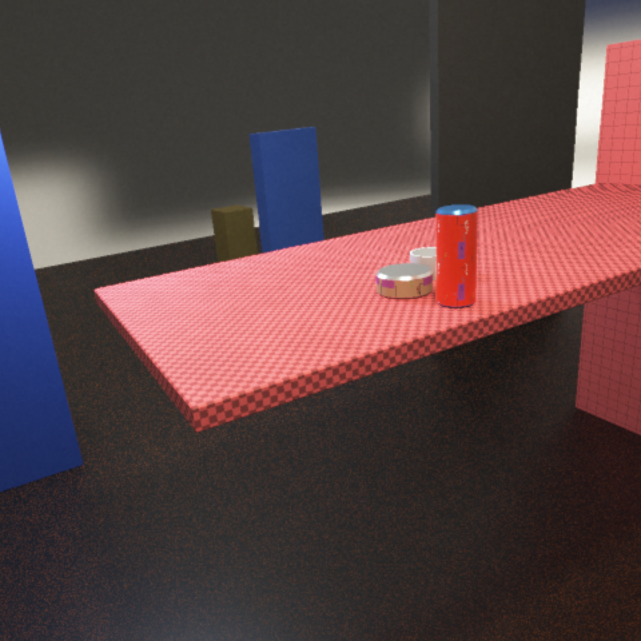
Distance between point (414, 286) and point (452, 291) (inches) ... 2.7
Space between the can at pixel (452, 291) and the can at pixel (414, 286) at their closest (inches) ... 1.0
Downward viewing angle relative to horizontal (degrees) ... 20
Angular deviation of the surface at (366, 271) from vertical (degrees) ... 90
